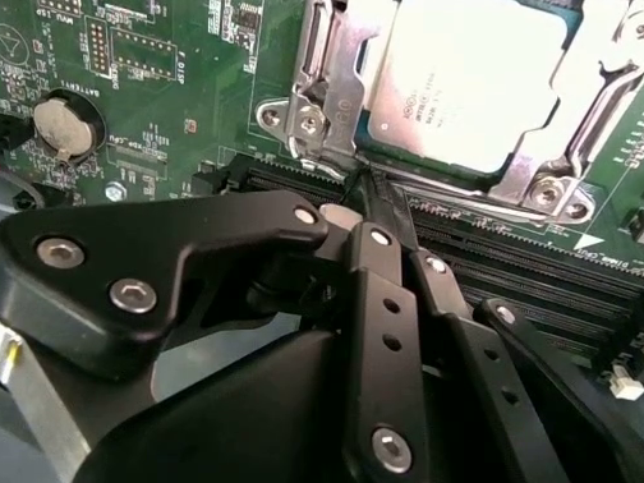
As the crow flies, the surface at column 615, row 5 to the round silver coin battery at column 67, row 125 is sixteen centimetres.
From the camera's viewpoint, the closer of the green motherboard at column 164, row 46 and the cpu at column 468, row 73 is the cpu.
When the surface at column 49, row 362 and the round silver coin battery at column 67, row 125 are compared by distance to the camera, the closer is the surface at column 49, row 362.
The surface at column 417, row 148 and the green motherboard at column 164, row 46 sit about eight centimetres from each other.
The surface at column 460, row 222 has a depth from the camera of sixteen centimetres.
